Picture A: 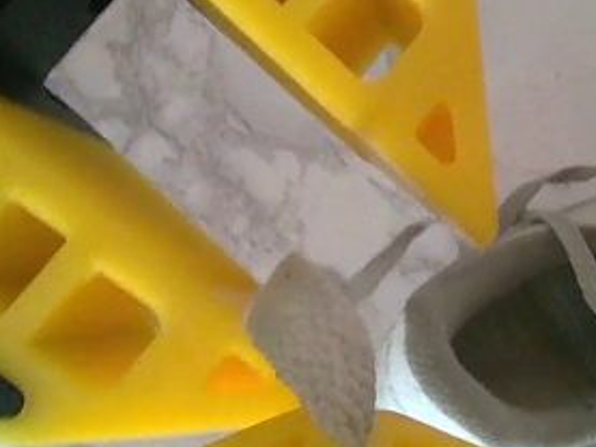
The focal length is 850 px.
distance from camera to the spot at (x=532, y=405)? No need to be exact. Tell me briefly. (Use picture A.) Approximately 27 cm.
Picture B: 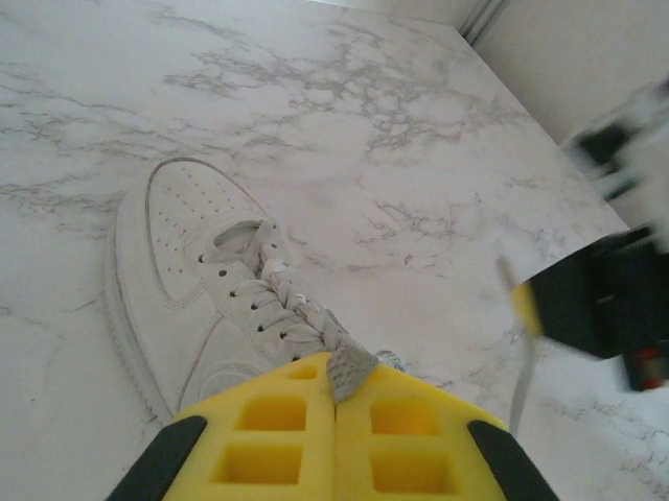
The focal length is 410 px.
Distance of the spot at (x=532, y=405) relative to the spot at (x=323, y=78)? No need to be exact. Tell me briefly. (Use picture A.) I'd say 21 cm.
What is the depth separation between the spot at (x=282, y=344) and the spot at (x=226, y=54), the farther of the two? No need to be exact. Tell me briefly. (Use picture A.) Around 34 cm, I think.
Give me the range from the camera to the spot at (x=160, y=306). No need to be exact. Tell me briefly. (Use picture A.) Roughly 9 cm.
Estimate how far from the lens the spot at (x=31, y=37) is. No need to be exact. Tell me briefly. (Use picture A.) It's roughly 13 cm from the lens.
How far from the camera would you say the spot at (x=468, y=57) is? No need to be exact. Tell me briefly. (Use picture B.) It's 67 cm away.
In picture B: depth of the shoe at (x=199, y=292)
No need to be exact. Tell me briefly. 20 cm or so.
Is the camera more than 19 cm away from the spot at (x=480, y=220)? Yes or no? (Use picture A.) no
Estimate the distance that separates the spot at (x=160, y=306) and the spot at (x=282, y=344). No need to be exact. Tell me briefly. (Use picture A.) Just about 2 cm.
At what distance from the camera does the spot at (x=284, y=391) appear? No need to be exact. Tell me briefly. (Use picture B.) Approximately 7 cm.
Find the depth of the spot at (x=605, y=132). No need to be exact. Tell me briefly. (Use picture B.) Looks like 20 cm.
